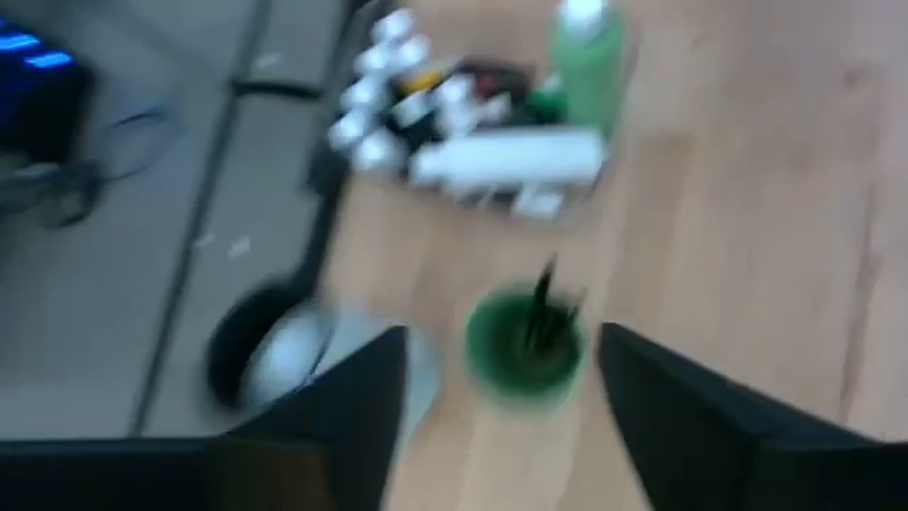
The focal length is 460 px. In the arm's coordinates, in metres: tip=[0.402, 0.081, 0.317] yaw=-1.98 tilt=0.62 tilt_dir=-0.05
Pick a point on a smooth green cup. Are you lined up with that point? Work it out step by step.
Smooth green cup: pixel (524, 345)
Where the gripper would land if lowered straight down: (551, 357)
Error right in the image ≈ -0.021 m
Error up in the image ≈ 0.010 m
Image right, in the arm's axes = (cos(yaw), sin(yaw)) = (cos(-1.98), sin(-1.98)) = (-0.398, -0.917)
Image up, in the arm's axes = (-sin(yaw), cos(yaw)) = (0.917, -0.398)
Move = error right × image right + error up × image up = -0.021 × (-0.398, -0.917) + 0.010 × (0.917, -0.398) = (0.018, 0.015) m
Target = tip + move = (0.402, 0.081) + (0.018, 0.015) = (0.420, 0.096) m
Distance to move = √(0.018² + 0.015²) = 0.023 m
Lined up (within 0.02 m)? 0.023 ≥ 0.02, so no
